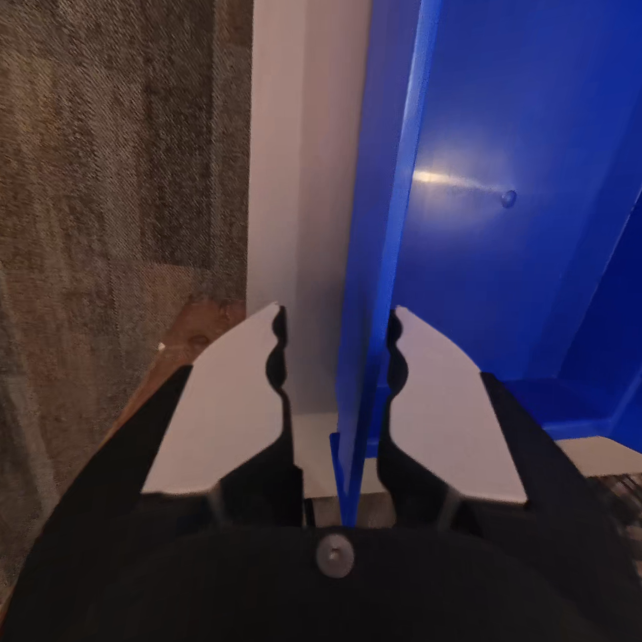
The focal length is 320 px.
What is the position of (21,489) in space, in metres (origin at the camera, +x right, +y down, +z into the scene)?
(-1.025, 0.587, 1.154)

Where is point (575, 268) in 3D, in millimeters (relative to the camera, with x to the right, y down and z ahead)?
(175, -35, 212)

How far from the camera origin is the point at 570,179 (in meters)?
0.187

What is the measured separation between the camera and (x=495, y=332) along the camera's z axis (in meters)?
0.225

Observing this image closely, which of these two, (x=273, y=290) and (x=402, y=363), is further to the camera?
(x=273, y=290)

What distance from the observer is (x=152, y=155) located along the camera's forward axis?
79.6cm

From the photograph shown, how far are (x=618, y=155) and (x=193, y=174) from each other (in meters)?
0.833

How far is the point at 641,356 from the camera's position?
0.194 meters

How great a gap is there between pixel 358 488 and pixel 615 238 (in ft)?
0.762

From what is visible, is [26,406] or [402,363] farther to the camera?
[26,406]

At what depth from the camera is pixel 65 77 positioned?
0.729m

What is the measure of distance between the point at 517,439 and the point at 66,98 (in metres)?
1.020

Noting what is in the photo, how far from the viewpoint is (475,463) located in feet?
0.211

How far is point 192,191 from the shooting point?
0.830 metres

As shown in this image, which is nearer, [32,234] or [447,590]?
[447,590]

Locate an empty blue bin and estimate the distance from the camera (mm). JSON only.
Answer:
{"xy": [516, 137], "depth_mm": 174}

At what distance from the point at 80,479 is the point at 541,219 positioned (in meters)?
0.244

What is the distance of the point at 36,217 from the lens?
82.6 centimetres
